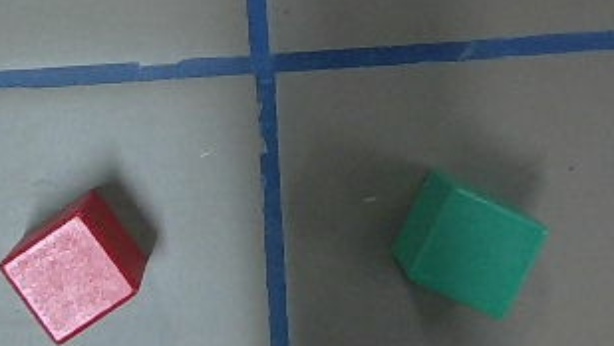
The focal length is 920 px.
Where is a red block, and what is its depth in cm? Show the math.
Pixel: (72, 269)
Endpoints: (28, 304), (126, 232)
Size in the image = sqrt((126 - 28)^2 + (304 - 232)^2) = 122 px
Physical size: about 6.1 cm
Depth = focal length * physical size / size in the image = 920 * 6.1 / 122 = 46.0 cm
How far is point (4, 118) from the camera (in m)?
0.477
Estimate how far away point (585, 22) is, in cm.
46.1
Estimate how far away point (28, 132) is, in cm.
47.8
